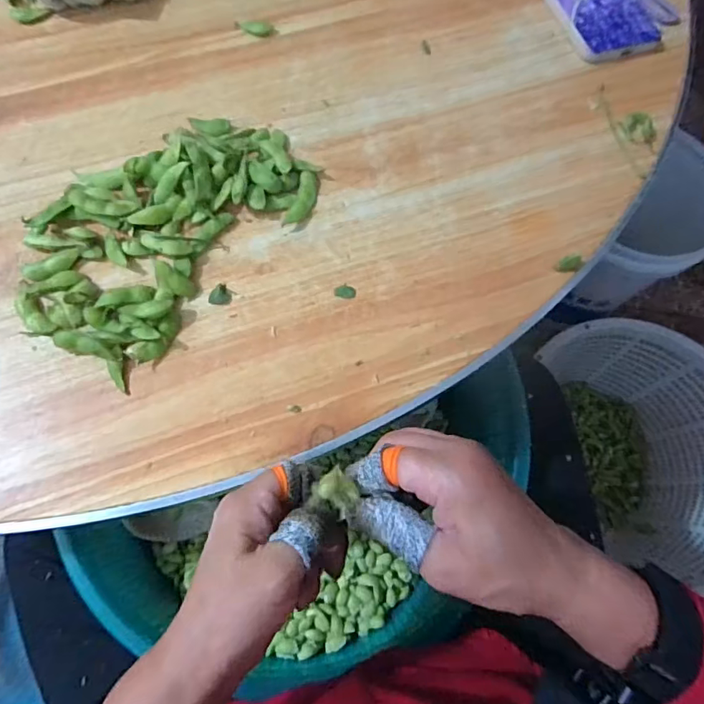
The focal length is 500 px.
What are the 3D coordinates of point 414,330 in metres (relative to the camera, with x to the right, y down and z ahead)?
(0.043, -0.016, 0.340)

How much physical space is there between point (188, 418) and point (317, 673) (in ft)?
0.775

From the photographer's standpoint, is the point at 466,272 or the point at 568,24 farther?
the point at 568,24

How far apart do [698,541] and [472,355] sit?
0.840m

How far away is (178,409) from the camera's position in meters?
0.317

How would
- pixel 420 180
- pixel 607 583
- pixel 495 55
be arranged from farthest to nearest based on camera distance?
pixel 495 55
pixel 420 180
pixel 607 583

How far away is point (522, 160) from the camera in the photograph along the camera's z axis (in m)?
0.389

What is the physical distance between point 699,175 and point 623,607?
3.216 ft

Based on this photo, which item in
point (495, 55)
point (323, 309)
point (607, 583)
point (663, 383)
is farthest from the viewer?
point (663, 383)

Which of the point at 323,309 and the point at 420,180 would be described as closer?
the point at 323,309

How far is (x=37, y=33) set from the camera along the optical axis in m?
0.414

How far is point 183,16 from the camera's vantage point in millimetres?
430

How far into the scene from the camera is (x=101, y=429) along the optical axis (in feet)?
1.024

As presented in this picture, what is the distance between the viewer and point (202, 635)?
0.228 m

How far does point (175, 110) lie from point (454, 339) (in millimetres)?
288

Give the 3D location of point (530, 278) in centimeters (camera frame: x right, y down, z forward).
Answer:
(12.9, -5.4, 35.8)

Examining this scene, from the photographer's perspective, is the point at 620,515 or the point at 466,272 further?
the point at 620,515

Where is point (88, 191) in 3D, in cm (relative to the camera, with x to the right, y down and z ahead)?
(-19.2, -11.7, 35.7)

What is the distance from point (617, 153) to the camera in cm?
40.1

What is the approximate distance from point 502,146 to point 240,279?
0.232 meters

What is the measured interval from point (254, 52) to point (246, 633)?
1.413 ft

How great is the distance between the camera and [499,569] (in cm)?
22.9

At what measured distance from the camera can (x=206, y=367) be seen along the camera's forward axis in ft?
1.068
